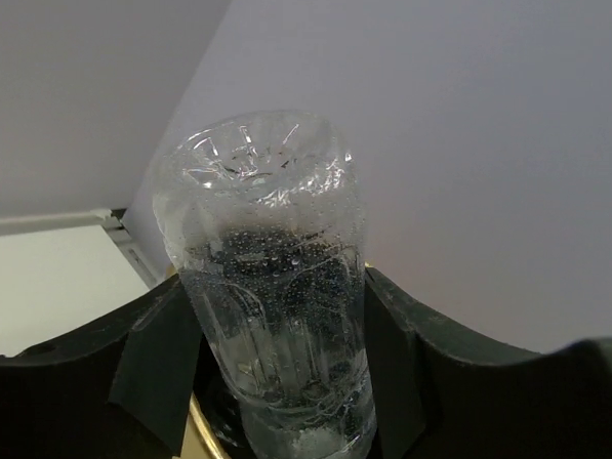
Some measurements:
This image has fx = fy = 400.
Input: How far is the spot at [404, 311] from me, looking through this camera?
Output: 0.099m
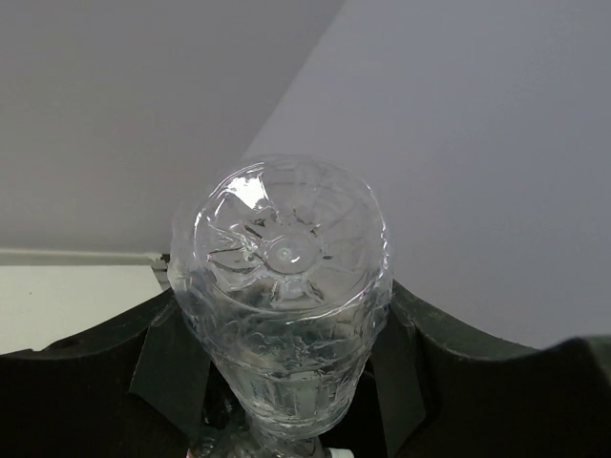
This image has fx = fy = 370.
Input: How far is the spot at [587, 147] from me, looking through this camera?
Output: 0.338m
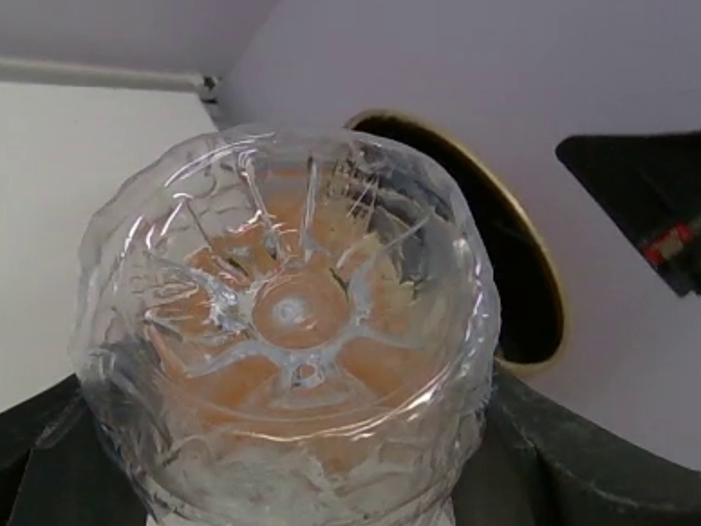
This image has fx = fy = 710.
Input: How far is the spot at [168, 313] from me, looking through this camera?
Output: 0.115m
